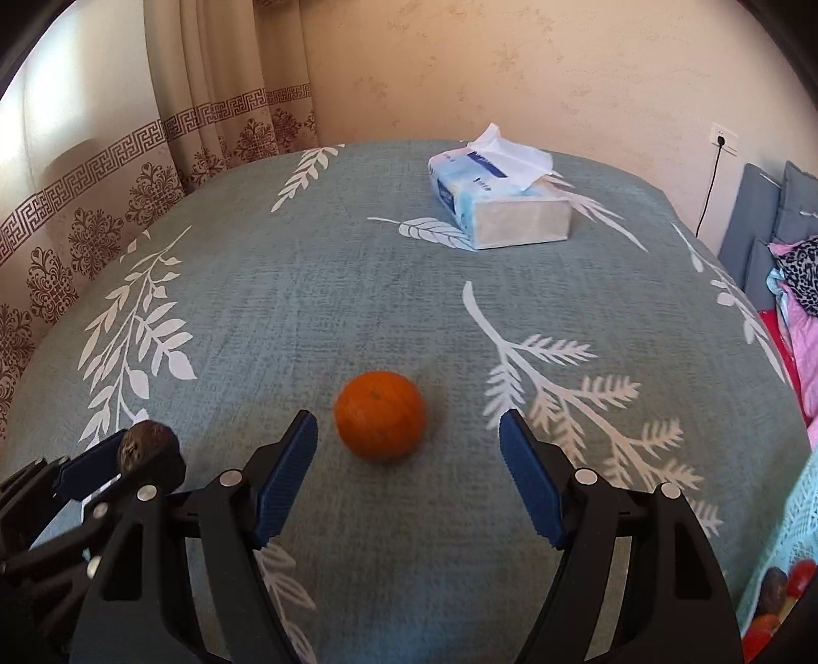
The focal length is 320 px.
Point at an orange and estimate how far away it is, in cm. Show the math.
Pixel: (379, 409)
Endpoints: (335, 423), (424, 408)
Span in pixels = sqrt((424 - 335)^2 + (423 - 408)^2) = 90 px
Actual span ≈ 3.8 cm
Distance = focal length * actual span / span in pixels = 320 * 3.8 / 90 = 13.5 cm
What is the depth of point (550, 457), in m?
0.083
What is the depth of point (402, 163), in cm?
35.2
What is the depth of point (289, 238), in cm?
27.3
